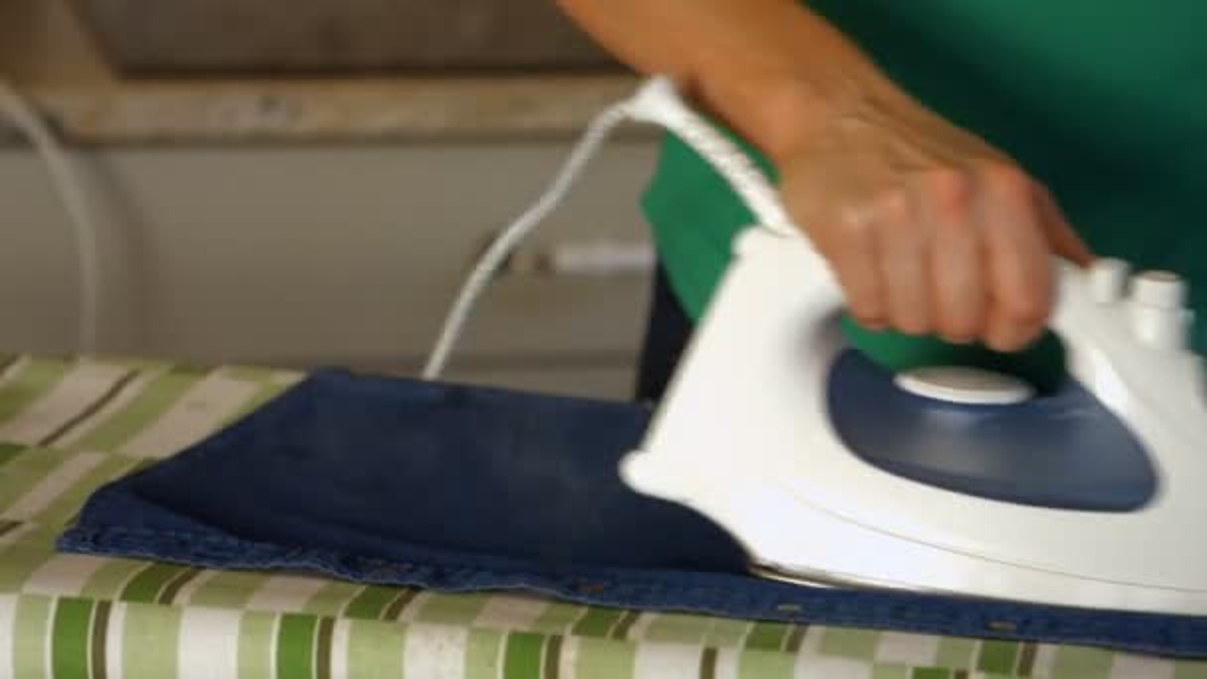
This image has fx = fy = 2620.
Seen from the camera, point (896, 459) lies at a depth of 975 mm.
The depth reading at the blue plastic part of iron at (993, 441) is 986 mm.
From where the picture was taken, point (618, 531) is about 1017 mm away.
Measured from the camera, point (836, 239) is 894 mm away.
